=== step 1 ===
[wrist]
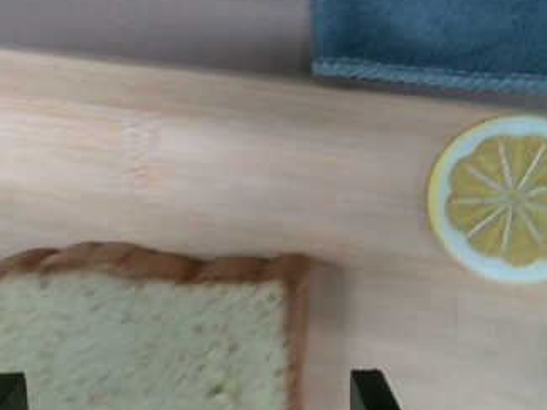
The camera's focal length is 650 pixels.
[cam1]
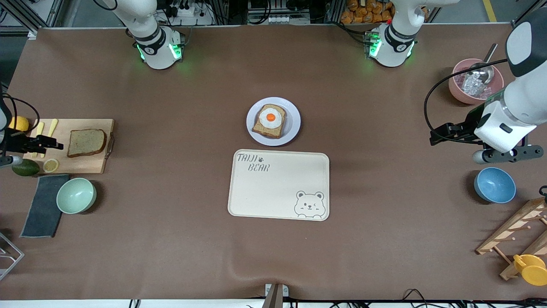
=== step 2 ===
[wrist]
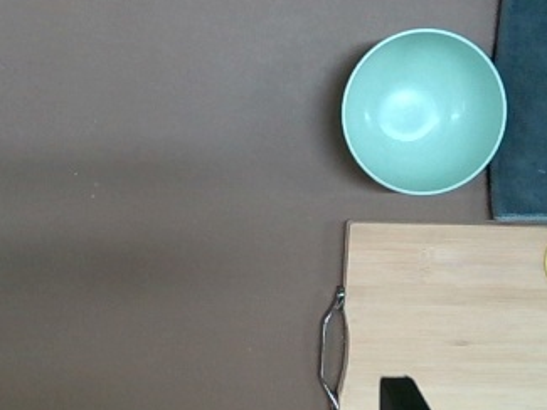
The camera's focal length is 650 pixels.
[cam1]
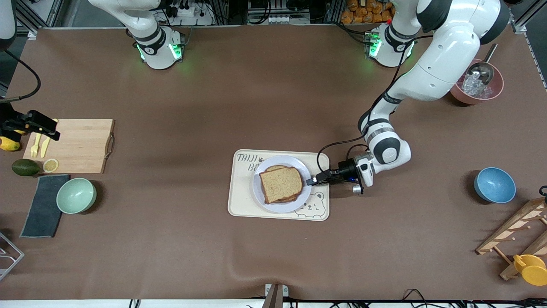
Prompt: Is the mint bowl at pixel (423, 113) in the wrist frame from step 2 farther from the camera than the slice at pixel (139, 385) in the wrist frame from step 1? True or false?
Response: true

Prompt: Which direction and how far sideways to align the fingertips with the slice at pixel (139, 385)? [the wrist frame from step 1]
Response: left by 1.0 inches

